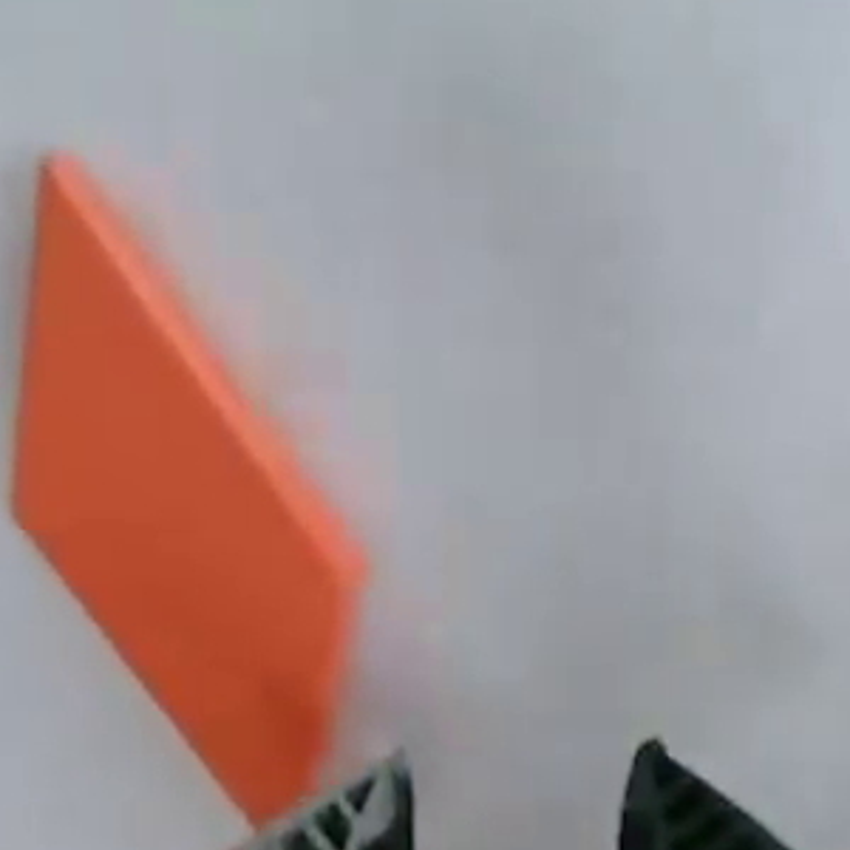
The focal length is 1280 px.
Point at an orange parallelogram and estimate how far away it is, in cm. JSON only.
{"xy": [177, 511], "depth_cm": 13.4}
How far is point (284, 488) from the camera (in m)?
0.132
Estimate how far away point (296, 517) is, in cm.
13.3
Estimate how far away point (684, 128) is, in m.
0.125
